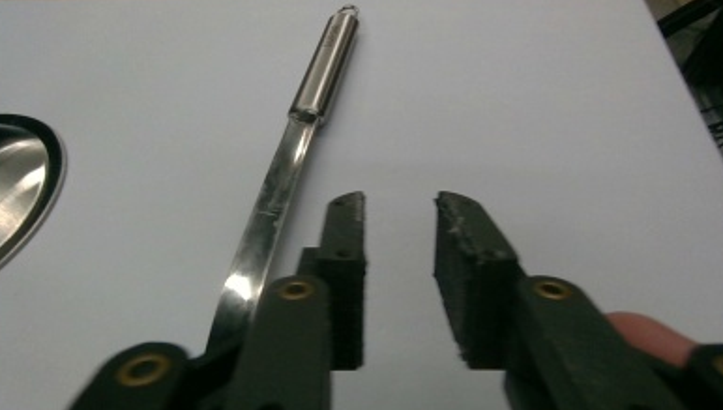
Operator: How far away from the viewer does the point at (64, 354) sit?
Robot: 6.7 in
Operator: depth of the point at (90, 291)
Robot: 7.4 in
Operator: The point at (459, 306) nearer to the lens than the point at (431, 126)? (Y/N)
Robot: Y
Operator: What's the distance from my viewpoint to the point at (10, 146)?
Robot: 9.9 in
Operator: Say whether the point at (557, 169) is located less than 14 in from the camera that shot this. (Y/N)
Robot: Y
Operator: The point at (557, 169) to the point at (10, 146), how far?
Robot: 12.5 in
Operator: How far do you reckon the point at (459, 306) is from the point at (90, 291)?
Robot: 7.1 in
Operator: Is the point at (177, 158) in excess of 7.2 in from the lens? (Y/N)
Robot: Y
